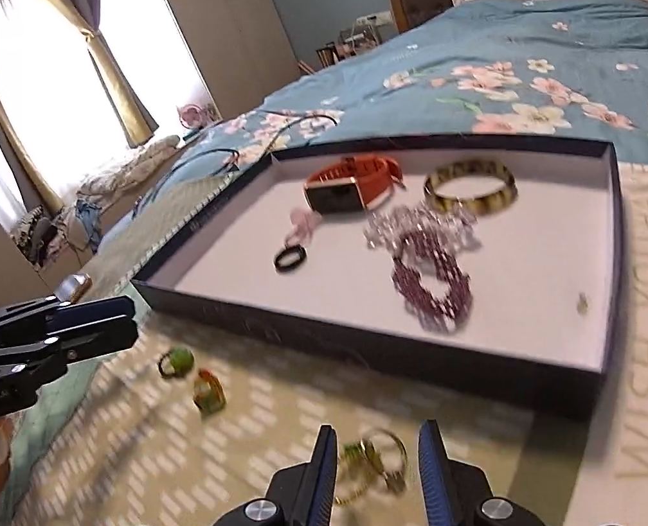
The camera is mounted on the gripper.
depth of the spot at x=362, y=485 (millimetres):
127
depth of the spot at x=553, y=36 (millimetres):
989
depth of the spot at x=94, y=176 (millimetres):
2082
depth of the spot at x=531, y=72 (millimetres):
655
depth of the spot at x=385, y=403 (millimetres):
153
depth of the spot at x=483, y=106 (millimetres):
509
